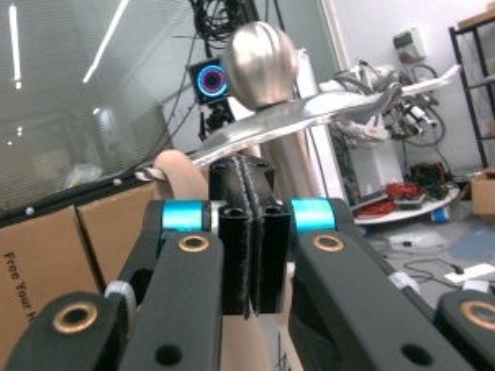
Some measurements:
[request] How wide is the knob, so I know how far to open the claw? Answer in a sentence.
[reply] That'd be about 29mm.
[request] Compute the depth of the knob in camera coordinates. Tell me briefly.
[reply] Approximately 144mm.
